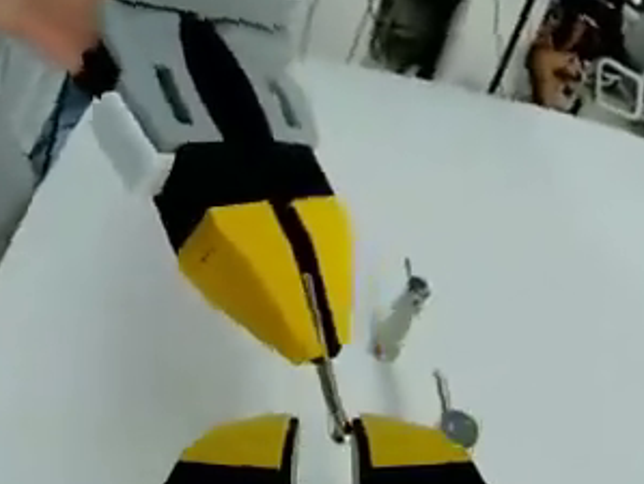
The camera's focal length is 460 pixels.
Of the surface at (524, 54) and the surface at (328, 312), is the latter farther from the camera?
no
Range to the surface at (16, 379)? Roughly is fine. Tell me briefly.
Roughly 20 centimeters from the viewpoint.
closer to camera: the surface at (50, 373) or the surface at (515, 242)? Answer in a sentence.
The surface at (50, 373) sits closer.
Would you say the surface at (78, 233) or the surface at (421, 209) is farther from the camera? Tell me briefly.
Probably the surface at (421, 209).
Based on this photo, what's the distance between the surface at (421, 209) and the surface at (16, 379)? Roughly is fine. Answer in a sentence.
They're about 32 centimeters apart.
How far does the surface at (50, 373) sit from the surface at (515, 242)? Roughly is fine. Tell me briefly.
About 36 centimeters.
